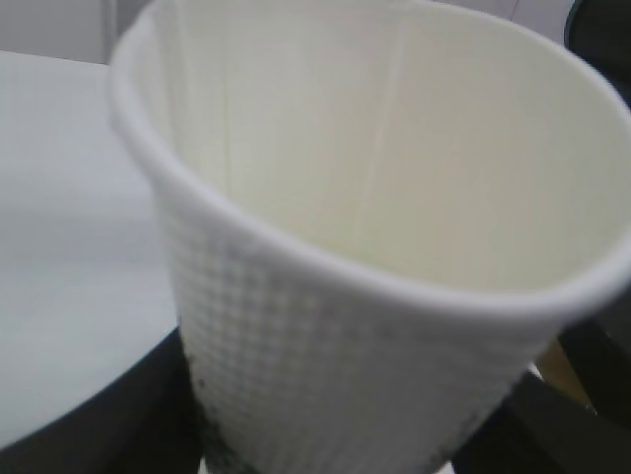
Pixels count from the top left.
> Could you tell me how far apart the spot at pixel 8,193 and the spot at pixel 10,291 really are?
Somewhere around 8 centimetres.
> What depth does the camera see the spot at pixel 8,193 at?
29 centimetres or so.
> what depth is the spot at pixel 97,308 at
Looks like 24 centimetres.
